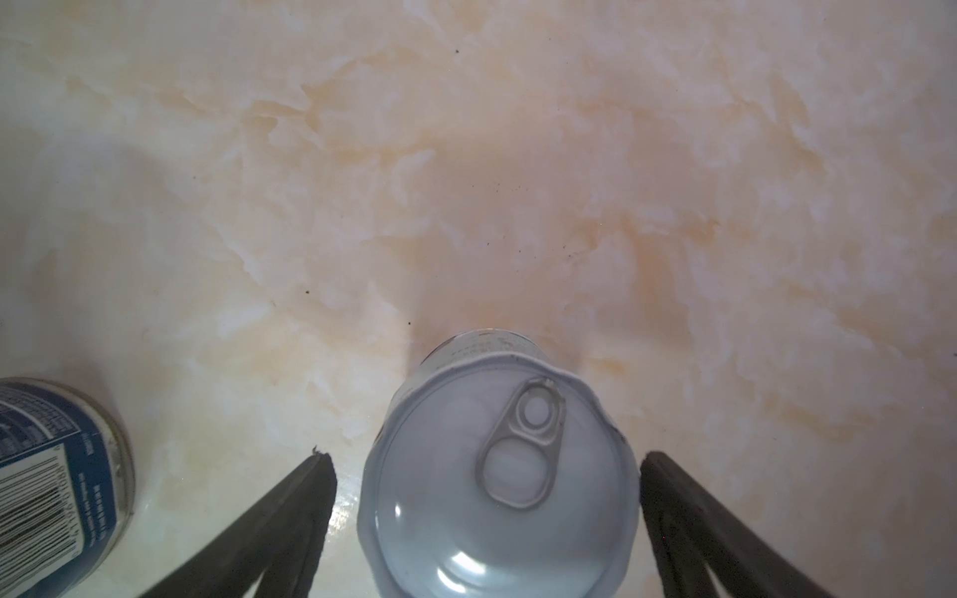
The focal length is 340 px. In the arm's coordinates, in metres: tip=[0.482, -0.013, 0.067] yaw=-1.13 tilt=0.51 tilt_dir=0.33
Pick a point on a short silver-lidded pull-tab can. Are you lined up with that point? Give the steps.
Short silver-lidded pull-tab can: pixel (499, 482)
Where the gripper would land: (480, 478)
Error right in the image ≈ 0.005 m
Error up in the image ≈ 0.002 m
Image right, in the arm's axes = (cos(yaw), sin(yaw)) = (cos(-1.13), sin(-1.13)) = (0.427, -0.904)
Image up, in the arm's axes = (-sin(yaw), cos(yaw)) = (0.904, 0.427)
Move = error right × image right + error up × image up = 0.005 × (0.427, -0.904) + 0.002 × (0.904, 0.427) = (0.004, -0.004) m
New position = tip + move = (0.482, -0.013) + (0.004, -0.004) = (0.486, -0.017) m
Length of the move = √(0.004² + (-0.004)²) = 0.006 m
Lined up (within 0.02 m)? 0.006 < 0.02, so yes
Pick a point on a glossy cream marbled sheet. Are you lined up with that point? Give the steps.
Glossy cream marbled sheet: pixel (517, 180)
Where the gripper would land: (480, 478)
Error right in the image ≈ 0.020 m
Error up in the image ≈ 0.096 m
Image right, in the arm's axes = (cos(yaw), sin(yaw)) = (cos(-1.13), sin(-1.13)) = (0.427, -0.904)
Image up, in the arm's axes = (-sin(yaw), cos(yaw)) = (0.904, 0.427)
Move = error right × image right + error up × image up = 0.020 × (0.427, -0.904) + 0.096 × (0.904, 0.427) = (0.095, 0.023) m
New position = tip + move = (0.482, -0.013) + (0.095, 0.023) = (0.577, 0.010) m
Length of the move = √(0.095² + 0.023²) = 0.098 m
Lined up (within 0.02 m)? 0.098 ≥ 0.02, so no
